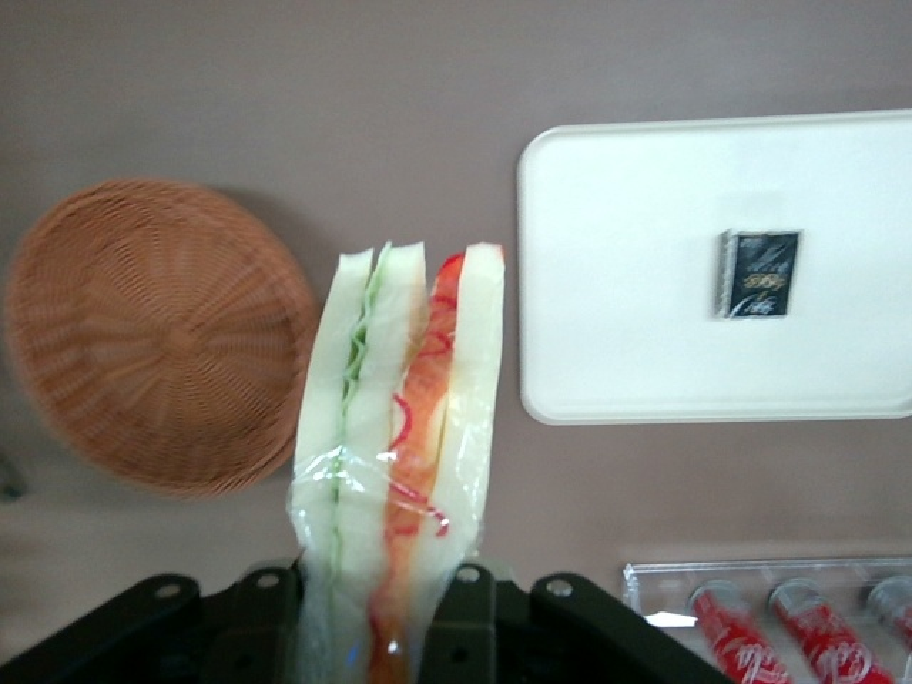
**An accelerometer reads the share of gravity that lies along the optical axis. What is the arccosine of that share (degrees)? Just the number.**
16

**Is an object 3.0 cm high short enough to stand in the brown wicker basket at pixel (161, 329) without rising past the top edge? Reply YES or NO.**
YES

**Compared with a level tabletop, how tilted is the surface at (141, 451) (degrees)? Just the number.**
43

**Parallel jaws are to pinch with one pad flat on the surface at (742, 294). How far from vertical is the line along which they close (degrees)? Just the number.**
11

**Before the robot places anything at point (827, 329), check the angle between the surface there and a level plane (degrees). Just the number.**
0

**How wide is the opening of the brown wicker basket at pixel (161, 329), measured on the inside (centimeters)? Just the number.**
27.2

